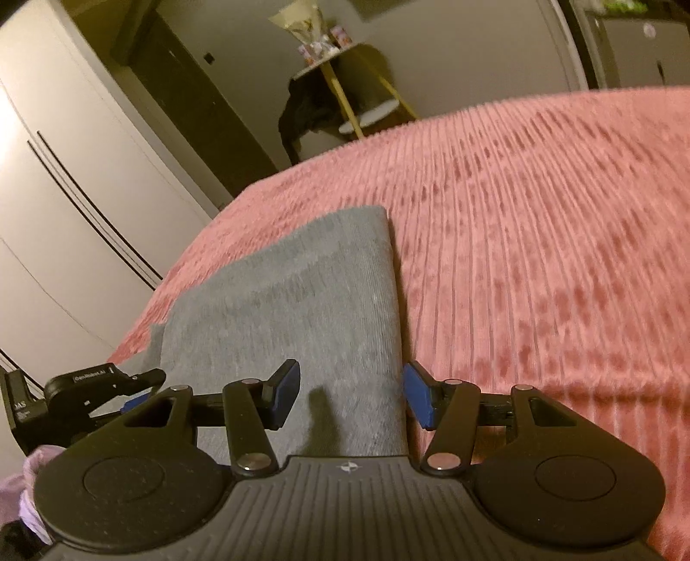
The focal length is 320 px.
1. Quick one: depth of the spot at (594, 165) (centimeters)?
Depth: 20.8 cm.
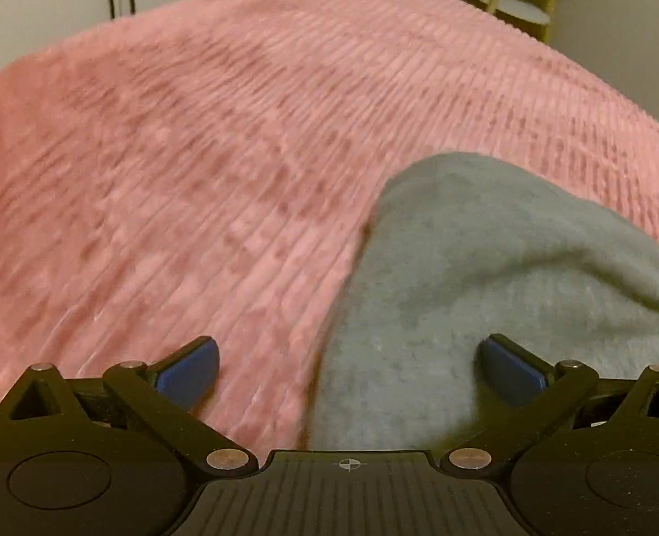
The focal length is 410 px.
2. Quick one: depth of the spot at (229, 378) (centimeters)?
Depth: 17.5 cm.
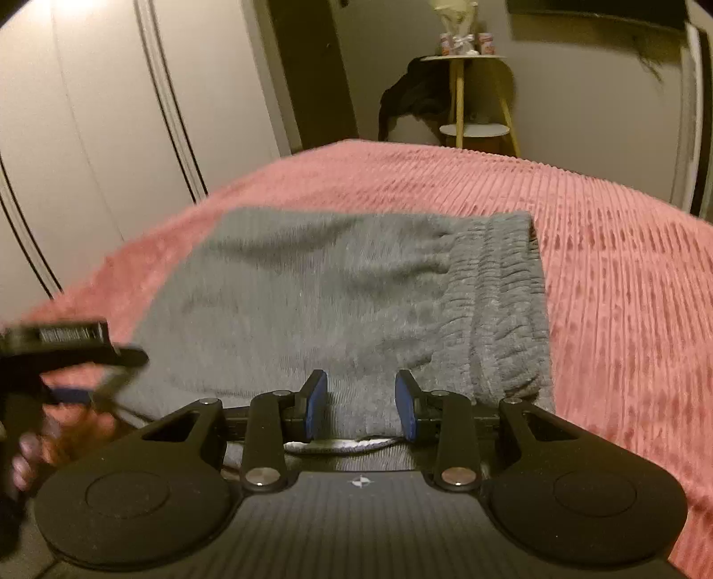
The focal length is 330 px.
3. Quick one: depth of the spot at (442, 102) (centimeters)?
Depth: 158.9 cm.
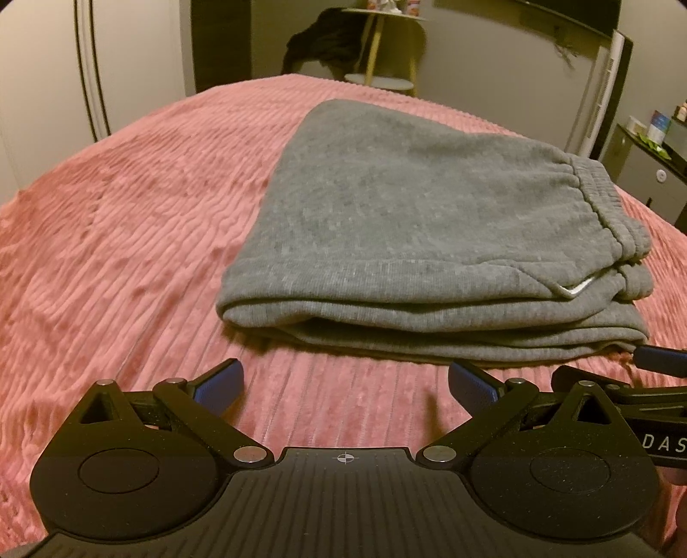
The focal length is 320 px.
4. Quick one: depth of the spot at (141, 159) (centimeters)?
Depth: 33.3 cm.
